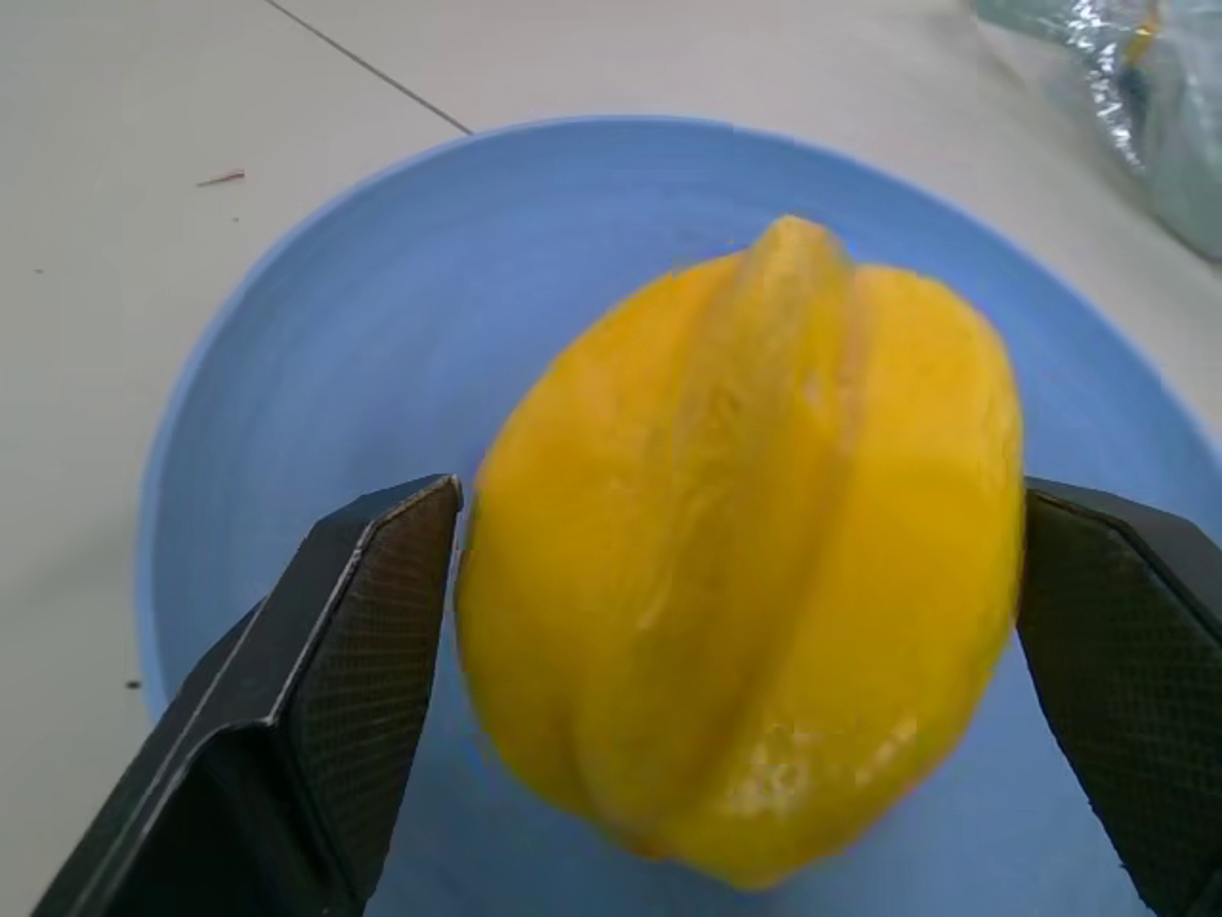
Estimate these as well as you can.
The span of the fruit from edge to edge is 6.0 centimeters.
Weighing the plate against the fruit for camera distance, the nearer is the fruit.
